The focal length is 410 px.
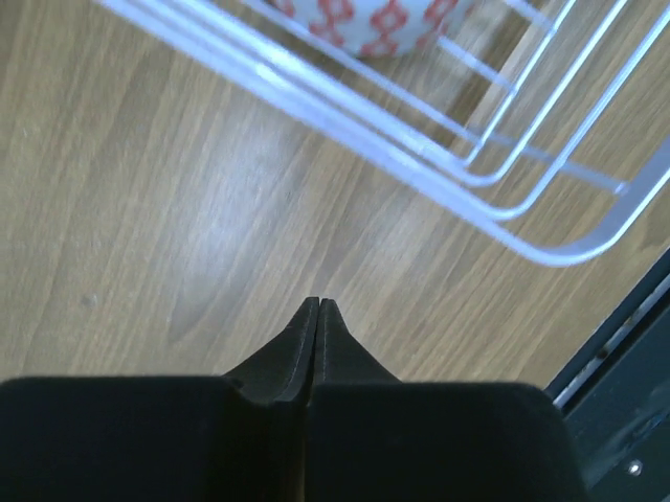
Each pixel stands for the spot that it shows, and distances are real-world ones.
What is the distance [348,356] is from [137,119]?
0.639 feet

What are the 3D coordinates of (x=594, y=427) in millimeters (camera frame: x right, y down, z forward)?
(196, 131, 309)

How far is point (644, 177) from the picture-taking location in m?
0.13

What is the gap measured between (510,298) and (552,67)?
0.14 metres

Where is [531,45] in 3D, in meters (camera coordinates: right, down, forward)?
(0.101, -0.110, 0.213)

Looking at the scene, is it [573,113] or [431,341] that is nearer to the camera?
[573,113]

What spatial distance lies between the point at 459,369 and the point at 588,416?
115 mm

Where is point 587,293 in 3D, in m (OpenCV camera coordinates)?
(0.164, 0.025, 0.266)

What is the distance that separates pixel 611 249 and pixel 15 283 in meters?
0.37

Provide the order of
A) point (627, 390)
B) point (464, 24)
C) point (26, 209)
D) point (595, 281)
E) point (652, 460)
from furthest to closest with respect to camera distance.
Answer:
point (652, 460), point (627, 390), point (595, 281), point (26, 209), point (464, 24)

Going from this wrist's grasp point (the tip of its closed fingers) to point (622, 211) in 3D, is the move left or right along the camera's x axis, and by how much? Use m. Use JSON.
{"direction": "right", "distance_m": 0.097}

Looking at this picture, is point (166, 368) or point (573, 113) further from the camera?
point (166, 368)

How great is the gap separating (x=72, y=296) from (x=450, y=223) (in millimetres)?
239

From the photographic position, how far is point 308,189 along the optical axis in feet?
0.77

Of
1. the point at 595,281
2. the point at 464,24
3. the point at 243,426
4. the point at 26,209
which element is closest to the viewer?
the point at 243,426

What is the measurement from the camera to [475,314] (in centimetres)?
26.9

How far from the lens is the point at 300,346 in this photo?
97mm

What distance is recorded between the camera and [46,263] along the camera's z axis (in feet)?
0.81

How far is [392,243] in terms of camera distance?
0.818ft

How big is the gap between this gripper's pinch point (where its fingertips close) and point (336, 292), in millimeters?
111

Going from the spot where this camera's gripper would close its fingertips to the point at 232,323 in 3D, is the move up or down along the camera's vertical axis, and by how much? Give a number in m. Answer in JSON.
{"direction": "down", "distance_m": 0.025}

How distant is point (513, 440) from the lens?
31mm

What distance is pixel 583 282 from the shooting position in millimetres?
264

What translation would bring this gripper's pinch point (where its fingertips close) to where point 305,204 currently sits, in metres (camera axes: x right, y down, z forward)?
(-0.013, -0.049, 0.090)

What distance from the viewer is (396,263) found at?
254mm

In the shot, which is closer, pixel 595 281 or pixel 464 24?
pixel 464 24

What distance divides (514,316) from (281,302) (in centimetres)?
15.4
